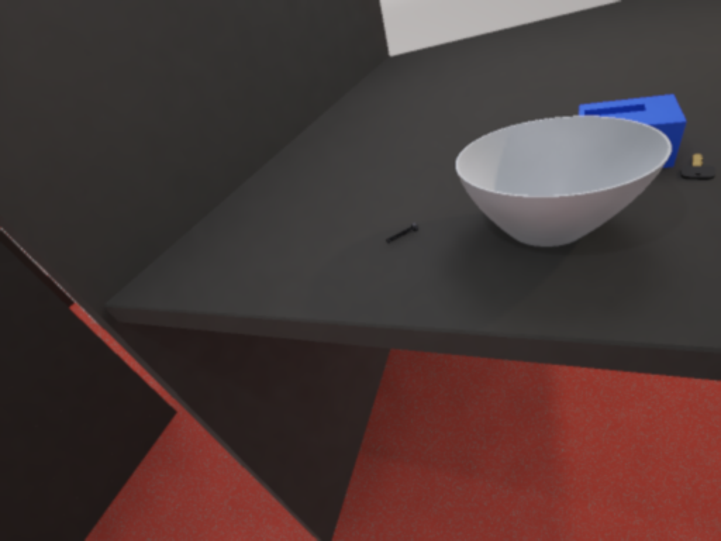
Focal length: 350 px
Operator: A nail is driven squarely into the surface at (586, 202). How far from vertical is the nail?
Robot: 74°
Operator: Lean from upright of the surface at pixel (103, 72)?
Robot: 0°
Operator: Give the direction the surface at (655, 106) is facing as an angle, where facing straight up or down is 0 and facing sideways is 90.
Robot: 0°
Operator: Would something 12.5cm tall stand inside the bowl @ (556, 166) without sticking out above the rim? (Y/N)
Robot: N
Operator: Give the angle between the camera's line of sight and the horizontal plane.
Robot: 36°
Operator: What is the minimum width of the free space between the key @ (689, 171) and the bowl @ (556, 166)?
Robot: 8.4cm
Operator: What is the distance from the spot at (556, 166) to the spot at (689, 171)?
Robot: 11.9cm
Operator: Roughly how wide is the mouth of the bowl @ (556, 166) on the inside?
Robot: 14.6cm
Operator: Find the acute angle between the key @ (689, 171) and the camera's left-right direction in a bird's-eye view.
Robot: 56°
